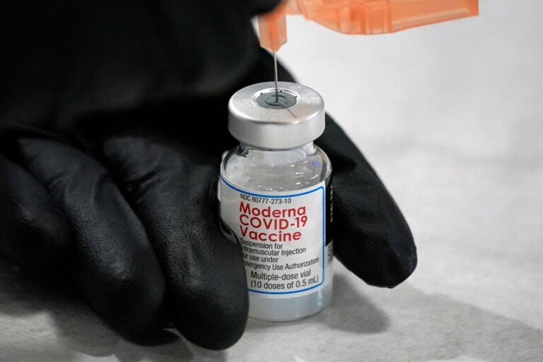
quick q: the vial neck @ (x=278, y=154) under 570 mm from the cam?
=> Yes.
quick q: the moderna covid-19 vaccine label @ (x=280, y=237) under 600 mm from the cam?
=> Yes.
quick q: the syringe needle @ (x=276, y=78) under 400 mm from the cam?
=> Yes.
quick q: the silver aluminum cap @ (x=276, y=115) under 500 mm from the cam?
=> Yes.
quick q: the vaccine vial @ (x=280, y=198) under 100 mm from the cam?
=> No.
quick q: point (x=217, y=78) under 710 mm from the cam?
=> Yes.
